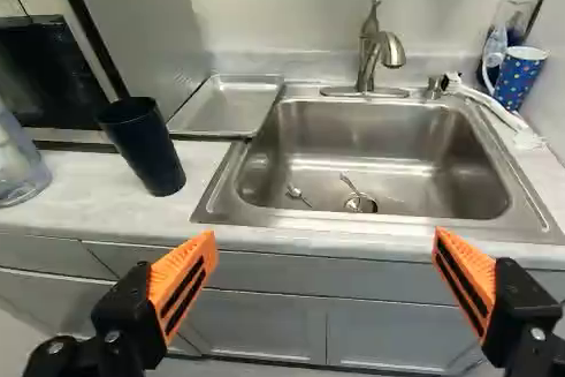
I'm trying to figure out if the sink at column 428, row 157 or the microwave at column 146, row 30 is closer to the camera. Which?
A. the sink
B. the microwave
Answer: B
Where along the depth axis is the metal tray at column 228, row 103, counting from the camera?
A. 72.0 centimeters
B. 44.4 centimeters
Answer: A
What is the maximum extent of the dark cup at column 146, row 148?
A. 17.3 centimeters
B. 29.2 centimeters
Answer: A
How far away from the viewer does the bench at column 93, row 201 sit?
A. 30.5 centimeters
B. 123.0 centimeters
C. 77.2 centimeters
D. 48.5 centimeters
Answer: D
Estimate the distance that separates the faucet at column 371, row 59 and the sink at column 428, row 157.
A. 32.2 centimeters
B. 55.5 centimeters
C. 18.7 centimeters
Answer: A
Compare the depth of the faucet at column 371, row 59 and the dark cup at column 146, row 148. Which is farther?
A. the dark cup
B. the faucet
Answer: B
